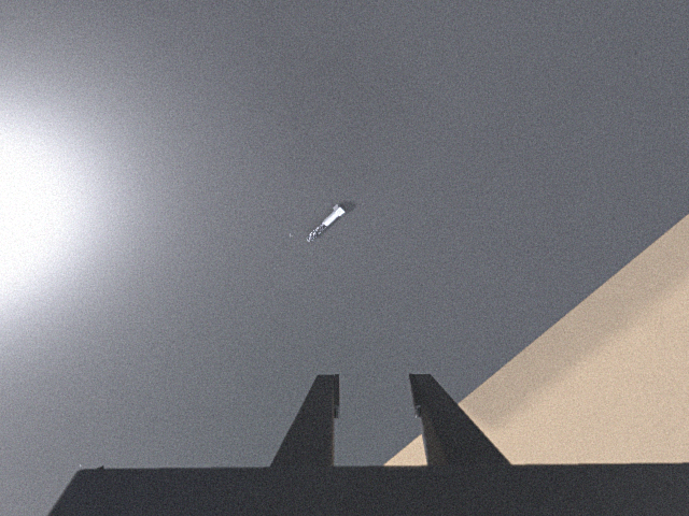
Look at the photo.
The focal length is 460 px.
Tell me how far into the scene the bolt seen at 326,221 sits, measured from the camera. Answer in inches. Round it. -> 15 inches
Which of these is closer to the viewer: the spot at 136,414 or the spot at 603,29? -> the spot at 603,29
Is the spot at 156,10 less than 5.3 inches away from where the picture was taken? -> no
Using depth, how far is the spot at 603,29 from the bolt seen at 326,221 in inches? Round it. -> 10 inches
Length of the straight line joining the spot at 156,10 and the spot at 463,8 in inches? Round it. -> 9 inches
